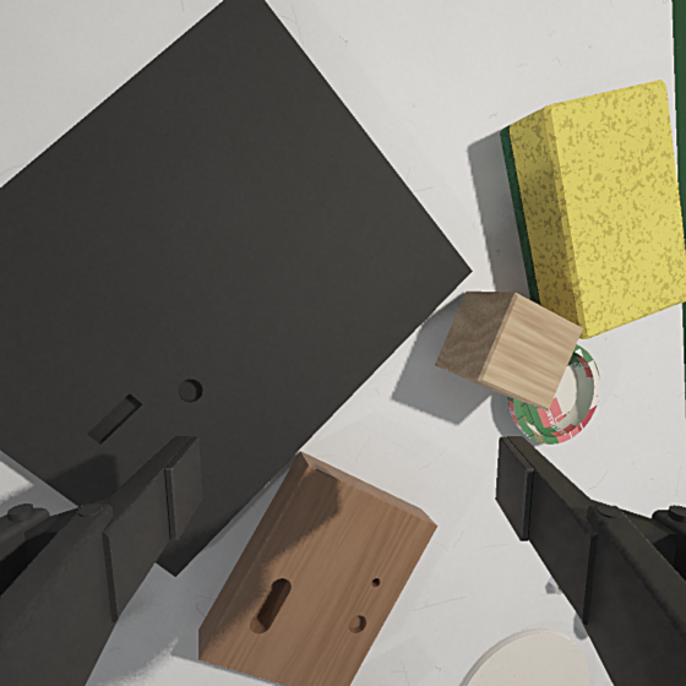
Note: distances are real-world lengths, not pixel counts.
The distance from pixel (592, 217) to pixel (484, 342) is 7.4 cm.
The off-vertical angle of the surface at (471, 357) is 0°.
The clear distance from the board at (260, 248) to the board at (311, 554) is 0.4 cm.
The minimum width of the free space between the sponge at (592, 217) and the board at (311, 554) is 10.9 cm.
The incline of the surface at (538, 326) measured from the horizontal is 0°.
